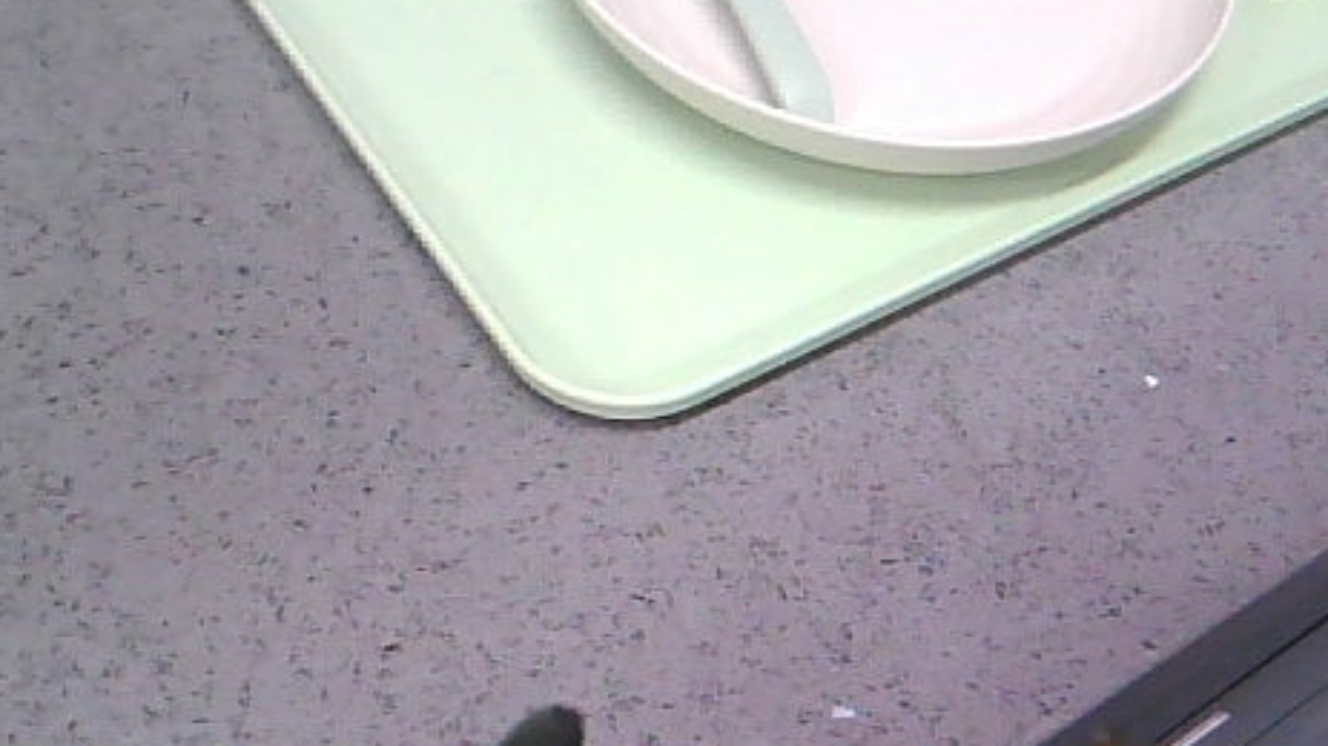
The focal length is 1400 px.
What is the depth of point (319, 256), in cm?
37.2
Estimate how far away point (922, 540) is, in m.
0.349
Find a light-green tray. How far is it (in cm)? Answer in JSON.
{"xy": [649, 256], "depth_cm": 38.4}
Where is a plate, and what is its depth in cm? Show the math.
Position in the image: (1002, 18)
Endpoints: (589, 20), (1229, 20)
Apparent span = 1229 - 589 = 640 px
True span ≈ 19.4 cm
Depth = focal length · true span / apparent span = 1400 · 19.4 / 640 = 42.4 cm
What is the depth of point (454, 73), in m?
0.414
